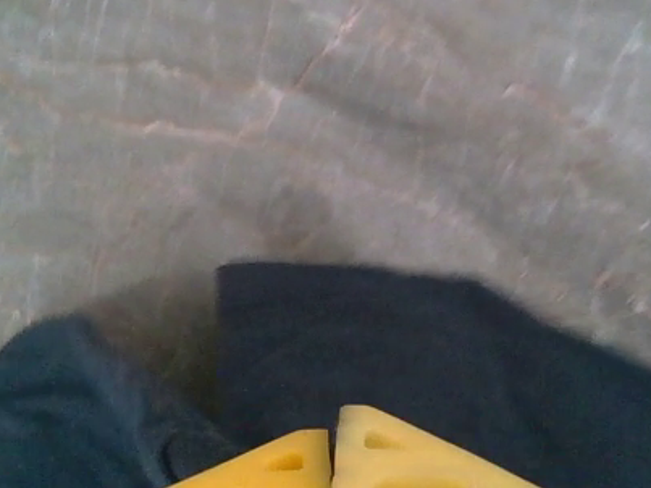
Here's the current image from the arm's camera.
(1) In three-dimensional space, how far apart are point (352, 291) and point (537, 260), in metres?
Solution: 0.072 metres.
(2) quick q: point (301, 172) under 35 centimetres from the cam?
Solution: Yes.
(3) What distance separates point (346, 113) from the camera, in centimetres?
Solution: 23.7 centimetres.
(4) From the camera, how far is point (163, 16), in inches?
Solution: 9.1 inches.
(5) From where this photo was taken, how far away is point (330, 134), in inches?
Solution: 9.3 inches.
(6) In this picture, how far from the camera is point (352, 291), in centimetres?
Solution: 23.5 centimetres.
